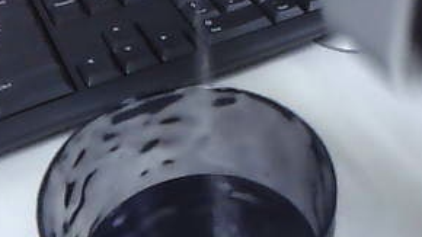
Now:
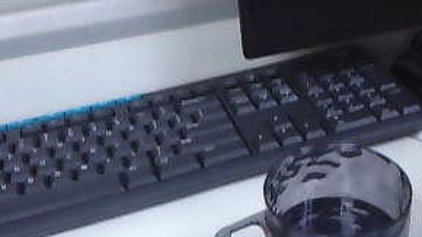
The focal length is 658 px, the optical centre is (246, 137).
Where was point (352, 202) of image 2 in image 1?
[231, 183]
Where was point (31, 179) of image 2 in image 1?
out of view
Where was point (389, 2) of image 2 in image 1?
out of view
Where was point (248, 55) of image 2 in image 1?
out of view
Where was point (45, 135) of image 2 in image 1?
out of view
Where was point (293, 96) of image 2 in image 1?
out of view
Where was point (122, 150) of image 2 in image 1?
out of view
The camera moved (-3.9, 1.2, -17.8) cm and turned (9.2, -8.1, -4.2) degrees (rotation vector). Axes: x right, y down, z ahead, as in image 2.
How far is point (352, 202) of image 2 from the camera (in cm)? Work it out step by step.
Match in image 1: (231, 183)
Lens distortion: small
Without the rotation = (231, 183) rotated by (-9.2, 8.1, 4.2) degrees = (318, 294)
Disparity in y = 294 - 202 = 92 px
Pixels from centre = 294 - 137 = 157 px
Depth = (focal length · move down - pixels from centre · move ahead) / disparity = (658 · 1.2 - 157 · (-17.8)) / 92 = (789.6 - (-2794.6)) / 92 = 3584.2 / 92 = 39.0 cm
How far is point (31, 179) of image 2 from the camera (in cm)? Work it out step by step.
Match in image 1: out of view, so can't triangulate
Depth ≈ 49.1 cm
